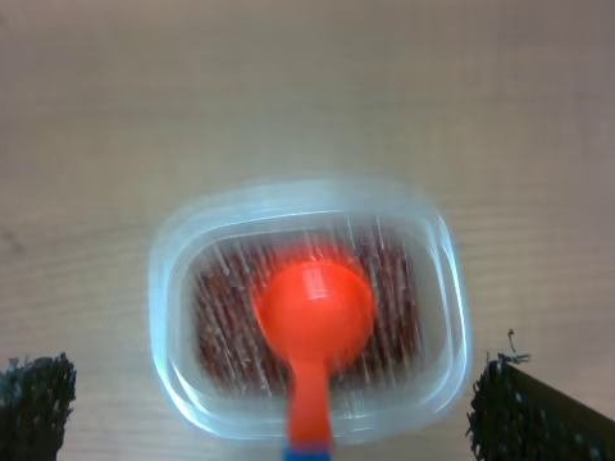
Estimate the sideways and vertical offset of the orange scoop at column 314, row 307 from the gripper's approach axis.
Move 19 mm right and 60 mm down.
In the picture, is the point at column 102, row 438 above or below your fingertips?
The point at column 102, row 438 appears below the fingertips in the picture.
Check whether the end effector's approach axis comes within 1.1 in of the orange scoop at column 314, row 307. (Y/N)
N
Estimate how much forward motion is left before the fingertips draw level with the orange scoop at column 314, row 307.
I'd say 113 mm.
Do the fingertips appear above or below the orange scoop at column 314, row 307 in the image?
In the image, the fingertips are below the orange scoop at column 314, row 307.
